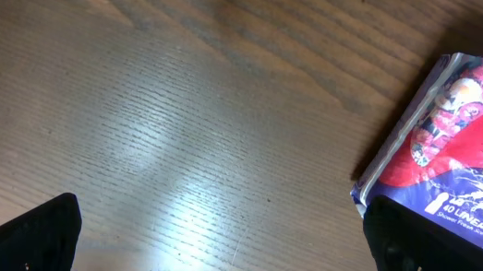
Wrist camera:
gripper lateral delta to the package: right 13.2cm
